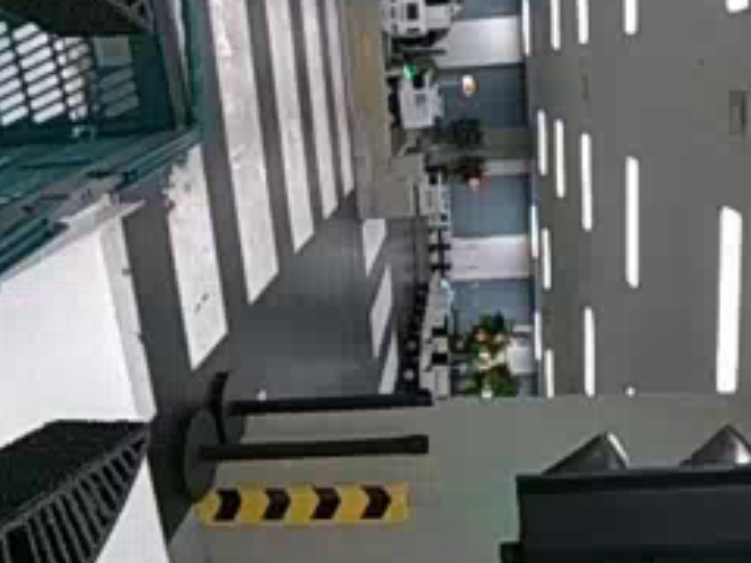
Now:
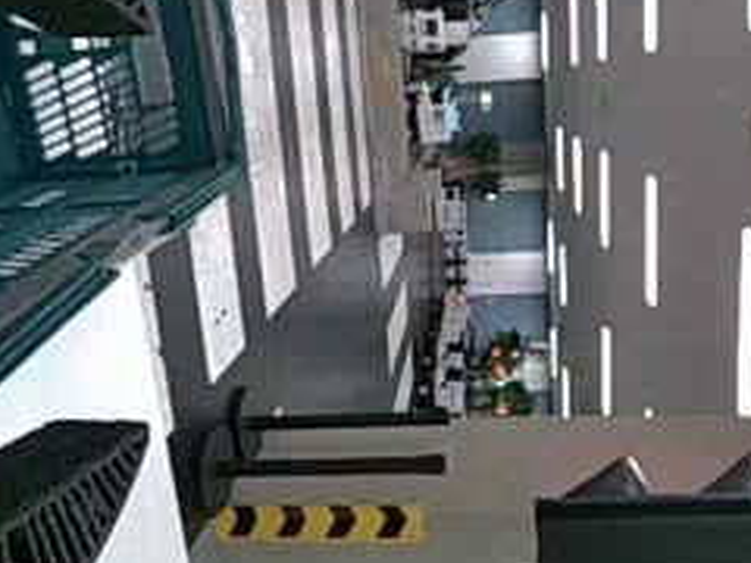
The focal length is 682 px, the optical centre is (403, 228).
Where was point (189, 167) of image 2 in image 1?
[148, 130]
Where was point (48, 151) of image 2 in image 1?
[3, 117]
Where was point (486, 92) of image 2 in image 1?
[468, 76]
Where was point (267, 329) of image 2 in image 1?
[249, 315]
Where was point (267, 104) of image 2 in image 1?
[245, 89]
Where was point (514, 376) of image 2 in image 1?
[499, 360]
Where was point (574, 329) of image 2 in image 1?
[557, 313]
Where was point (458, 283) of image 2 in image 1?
[442, 267]
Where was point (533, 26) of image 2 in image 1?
[514, 10]
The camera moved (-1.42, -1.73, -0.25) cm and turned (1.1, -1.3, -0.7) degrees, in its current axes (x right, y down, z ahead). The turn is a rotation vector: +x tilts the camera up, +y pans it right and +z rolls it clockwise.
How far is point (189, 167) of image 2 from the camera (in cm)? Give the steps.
In image 1: (148, 130)
Lens distortion: small
Without the rotation = (148, 130) rotated by (-1.1, 1.3, 0.7) degrees = (167, 141)
Parallax in y = 141 - 167 = -26 px
Pixels from centre = 141 - 228 = -87 px
Depth = (focal length · move down - pixels from centre · move ahead) / parallax = (682 · (-1.73) - (-87) · (-0.25)) / (-26) = (-1179.86 - 21.75) / (-26) = -1201.61 / (-26) = 46.2 cm
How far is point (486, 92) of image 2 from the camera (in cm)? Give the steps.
In image 1: (468, 76)
Lens distortion: small
Without the rotation = (468, 76) rotated by (-1.1, 1.3, 0.7) degrees = (485, 90)
Parallax in y = 90 - 92 = -2 px, too small to triangulate
Estimated depth ≈ 1113.2 cm
